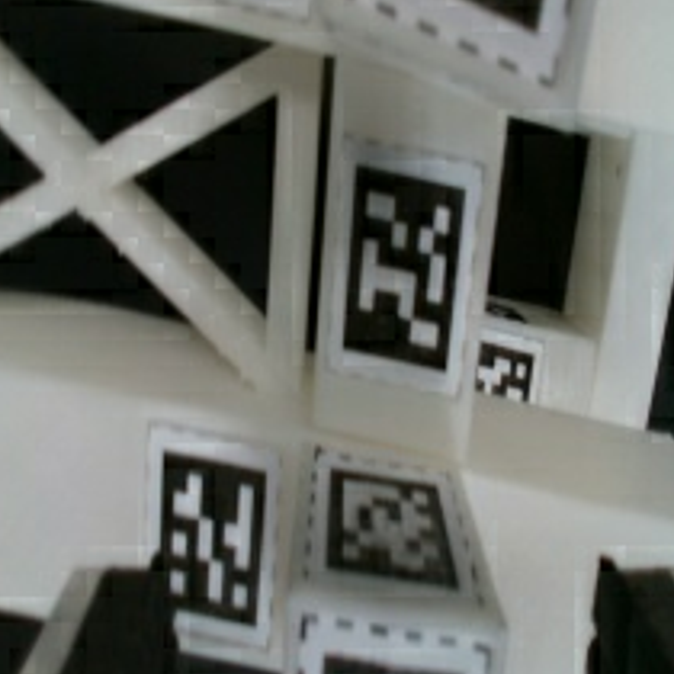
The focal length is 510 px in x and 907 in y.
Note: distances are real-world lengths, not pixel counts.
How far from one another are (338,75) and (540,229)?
127 mm

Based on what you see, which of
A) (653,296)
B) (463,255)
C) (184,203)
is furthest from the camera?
(184,203)

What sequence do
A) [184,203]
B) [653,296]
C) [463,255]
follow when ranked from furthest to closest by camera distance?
1. [184,203]
2. [653,296]
3. [463,255]

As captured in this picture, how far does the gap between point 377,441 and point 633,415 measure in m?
0.120

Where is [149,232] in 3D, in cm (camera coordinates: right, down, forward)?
(-3.8, -1.2, 10.4)

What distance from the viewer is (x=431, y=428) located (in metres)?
0.099

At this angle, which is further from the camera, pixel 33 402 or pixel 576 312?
pixel 576 312

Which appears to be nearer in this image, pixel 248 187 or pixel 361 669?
pixel 361 669

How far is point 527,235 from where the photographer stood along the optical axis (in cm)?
19.1

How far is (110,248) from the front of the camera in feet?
0.637

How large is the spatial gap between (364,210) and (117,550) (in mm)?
63

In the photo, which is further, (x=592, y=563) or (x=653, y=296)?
(x=653, y=296)

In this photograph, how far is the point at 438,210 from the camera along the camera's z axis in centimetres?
9.3

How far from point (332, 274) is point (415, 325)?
0.055ft

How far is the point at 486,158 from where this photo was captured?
0.091 m

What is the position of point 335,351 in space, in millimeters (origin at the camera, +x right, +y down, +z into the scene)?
(0, 2, 97)

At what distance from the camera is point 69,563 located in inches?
4.12

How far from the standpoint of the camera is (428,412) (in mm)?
99

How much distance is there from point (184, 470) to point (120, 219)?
0.031 meters

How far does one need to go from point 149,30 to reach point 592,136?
0.530 feet

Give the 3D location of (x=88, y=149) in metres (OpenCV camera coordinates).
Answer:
(-0.050, -0.021, 0.103)

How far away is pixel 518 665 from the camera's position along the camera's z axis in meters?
0.106

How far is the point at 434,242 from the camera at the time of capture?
0.094 m
